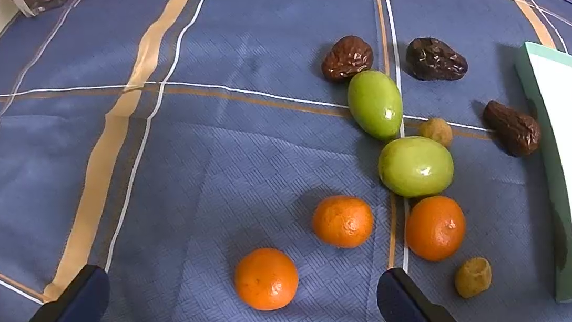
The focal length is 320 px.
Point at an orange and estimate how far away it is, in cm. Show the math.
Location: (265, 273)
Edges: (239, 296), (293, 263)
Span in the image = √((293 − 239)² + (296 − 263)²) = 63 px
Actual span ≈ 3.4 cm
Distance from the camera = focal length × actual span / span in the image = 320 × 3.4 / 63 = 17.3 cm
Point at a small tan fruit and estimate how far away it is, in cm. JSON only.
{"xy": [472, 278], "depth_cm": 14.5}
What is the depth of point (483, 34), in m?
0.236
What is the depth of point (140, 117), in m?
0.262
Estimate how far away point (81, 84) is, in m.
0.301
